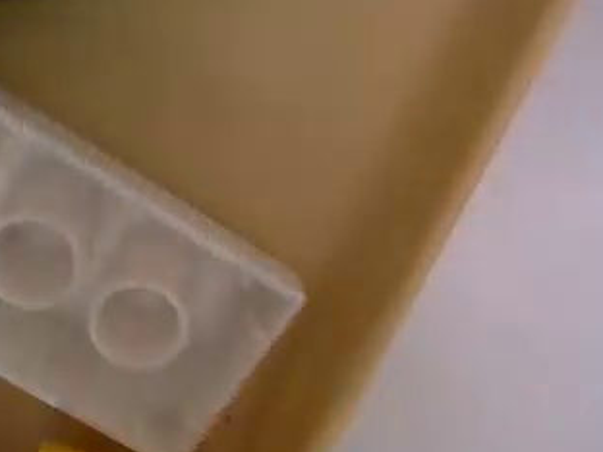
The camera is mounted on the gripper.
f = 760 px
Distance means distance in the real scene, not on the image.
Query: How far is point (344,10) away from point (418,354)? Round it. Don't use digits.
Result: two inches
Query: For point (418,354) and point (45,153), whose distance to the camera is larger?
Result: point (418,354)
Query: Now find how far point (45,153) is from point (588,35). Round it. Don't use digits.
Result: three inches
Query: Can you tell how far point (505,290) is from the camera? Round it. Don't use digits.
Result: five inches
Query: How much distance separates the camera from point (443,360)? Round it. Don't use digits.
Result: five inches
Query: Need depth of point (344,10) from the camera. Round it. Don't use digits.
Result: four inches
